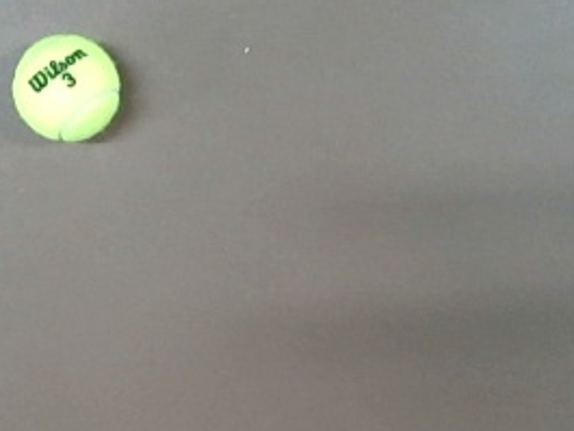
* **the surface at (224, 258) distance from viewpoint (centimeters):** 60
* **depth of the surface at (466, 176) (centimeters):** 61
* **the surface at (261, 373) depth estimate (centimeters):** 61
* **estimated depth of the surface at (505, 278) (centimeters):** 62
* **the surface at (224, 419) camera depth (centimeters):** 61
